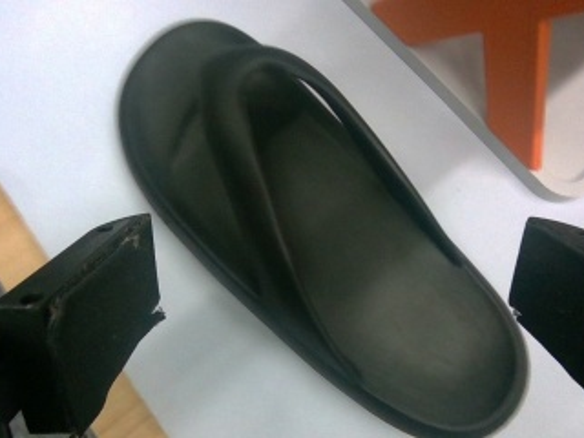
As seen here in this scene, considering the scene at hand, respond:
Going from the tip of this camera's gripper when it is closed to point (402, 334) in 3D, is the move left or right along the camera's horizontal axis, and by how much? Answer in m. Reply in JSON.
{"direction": "right", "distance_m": 0.044}

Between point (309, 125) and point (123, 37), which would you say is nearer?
point (309, 125)

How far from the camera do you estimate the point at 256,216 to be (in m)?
0.181

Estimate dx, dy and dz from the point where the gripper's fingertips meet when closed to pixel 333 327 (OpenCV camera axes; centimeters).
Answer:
(1.0, 4.7, 8.7)

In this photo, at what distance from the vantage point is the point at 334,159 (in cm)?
22.3

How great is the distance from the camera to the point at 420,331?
0.199m

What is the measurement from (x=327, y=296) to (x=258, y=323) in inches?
1.77

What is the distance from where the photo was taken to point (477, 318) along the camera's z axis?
19.9 centimetres

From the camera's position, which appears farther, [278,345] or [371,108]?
[371,108]

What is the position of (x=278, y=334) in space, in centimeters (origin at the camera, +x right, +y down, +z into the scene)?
(-0.7, 6.0, 20.5)

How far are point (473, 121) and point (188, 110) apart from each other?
0.570ft

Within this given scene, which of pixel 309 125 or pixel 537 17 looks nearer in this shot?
pixel 537 17

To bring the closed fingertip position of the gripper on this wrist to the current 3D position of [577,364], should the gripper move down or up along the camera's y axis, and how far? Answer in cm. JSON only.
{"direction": "down", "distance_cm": 2.2}

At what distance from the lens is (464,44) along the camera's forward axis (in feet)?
0.825

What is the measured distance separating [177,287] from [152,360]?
0.041 meters

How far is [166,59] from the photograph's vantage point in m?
0.243

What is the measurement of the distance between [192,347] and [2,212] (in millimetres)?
160

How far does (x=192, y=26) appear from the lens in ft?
0.814

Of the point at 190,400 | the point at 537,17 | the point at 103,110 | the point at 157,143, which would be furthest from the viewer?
the point at 103,110

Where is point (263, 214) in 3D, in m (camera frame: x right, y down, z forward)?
(-0.013, -0.002, 0.180)

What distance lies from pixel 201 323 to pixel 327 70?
6.96 inches

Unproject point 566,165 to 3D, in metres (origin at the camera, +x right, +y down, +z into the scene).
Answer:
(0.166, -0.033, 0.235)

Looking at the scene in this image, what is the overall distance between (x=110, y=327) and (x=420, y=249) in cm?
16.7

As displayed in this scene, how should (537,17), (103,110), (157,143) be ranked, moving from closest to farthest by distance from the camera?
(537,17)
(157,143)
(103,110)

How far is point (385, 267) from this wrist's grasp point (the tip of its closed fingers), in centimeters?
10.3

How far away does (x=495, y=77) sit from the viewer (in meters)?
0.208

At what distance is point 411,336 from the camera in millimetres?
198
